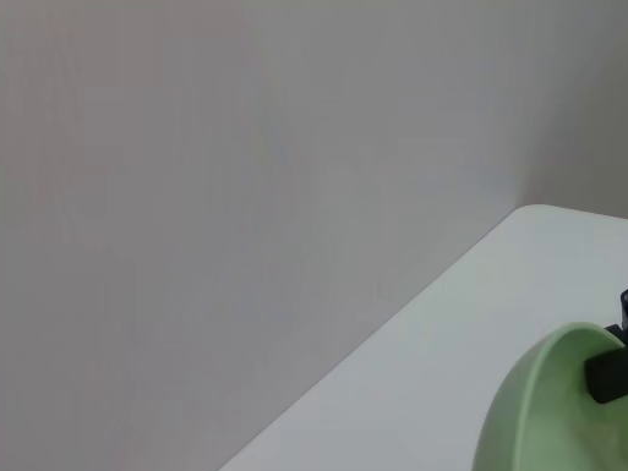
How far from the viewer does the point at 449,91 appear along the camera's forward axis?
68.9 centimetres

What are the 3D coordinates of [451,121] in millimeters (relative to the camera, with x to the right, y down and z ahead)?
(129, -108, 703)

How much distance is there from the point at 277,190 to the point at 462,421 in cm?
22.4

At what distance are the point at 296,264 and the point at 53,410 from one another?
21.2cm

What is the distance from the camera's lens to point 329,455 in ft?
1.826

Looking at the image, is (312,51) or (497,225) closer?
(312,51)

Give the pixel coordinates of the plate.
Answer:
(589, 458)

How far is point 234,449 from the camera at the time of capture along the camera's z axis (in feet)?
1.871

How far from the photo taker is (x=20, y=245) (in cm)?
40.2

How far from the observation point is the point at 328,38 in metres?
0.549

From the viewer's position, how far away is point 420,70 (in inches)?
25.47

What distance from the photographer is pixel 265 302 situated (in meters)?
0.562

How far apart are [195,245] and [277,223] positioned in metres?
0.078

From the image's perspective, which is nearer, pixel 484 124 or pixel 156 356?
pixel 156 356

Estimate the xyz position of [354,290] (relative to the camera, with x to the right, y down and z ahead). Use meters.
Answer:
(0.035, 0.048, 0.647)

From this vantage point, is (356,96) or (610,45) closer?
(356,96)

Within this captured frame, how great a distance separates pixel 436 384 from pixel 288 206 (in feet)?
0.637

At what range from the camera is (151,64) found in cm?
43.7
